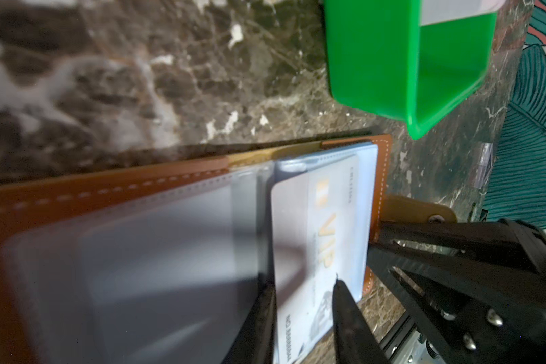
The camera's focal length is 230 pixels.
Question: Where do I need to move, side to side and up and down, to be pointing at the card holder located at 107,188? Roughly is fine.
Answer: Left 5 centimeters, up 6 centimeters

